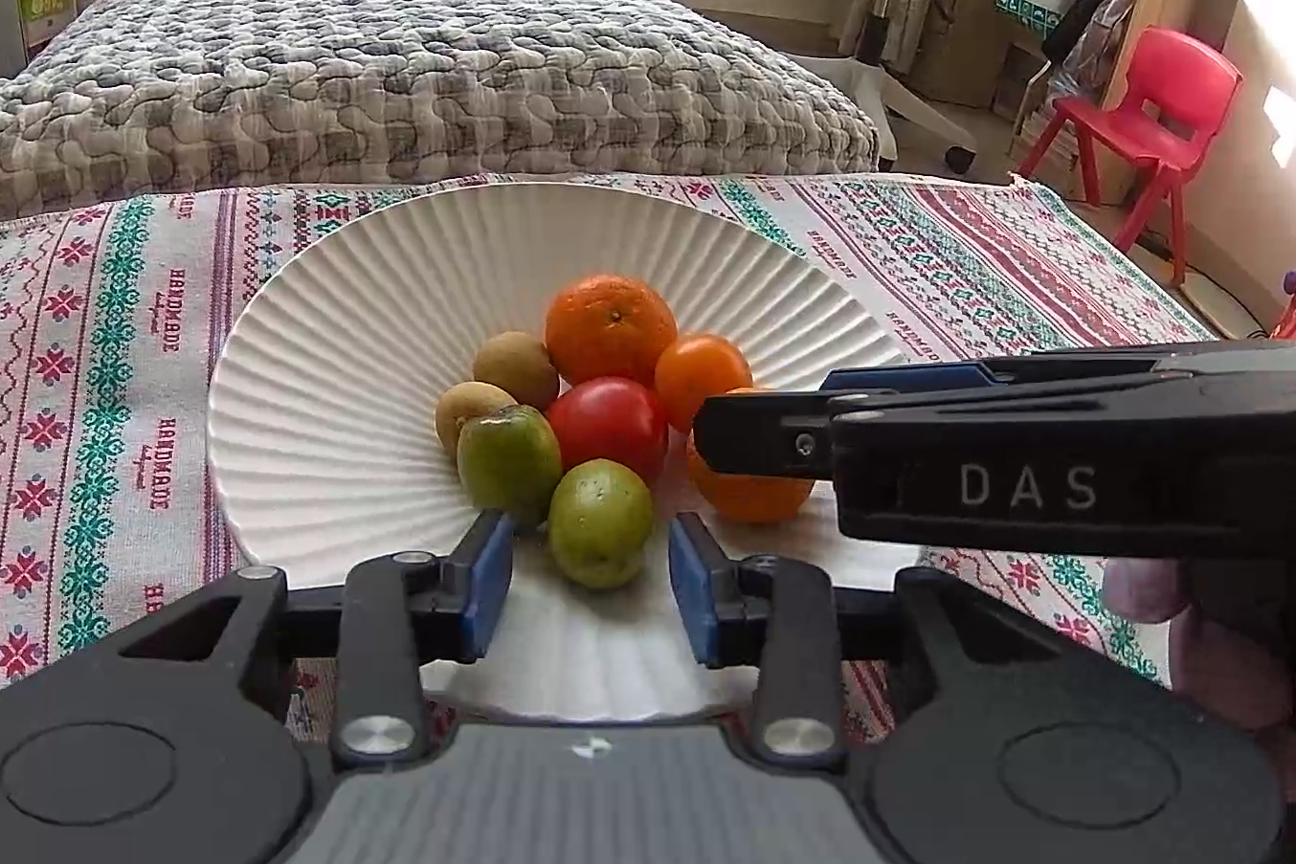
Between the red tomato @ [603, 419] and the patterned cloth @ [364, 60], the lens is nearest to the red tomato.
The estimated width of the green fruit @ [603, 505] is one inch.
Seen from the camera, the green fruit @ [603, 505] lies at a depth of seven inches.
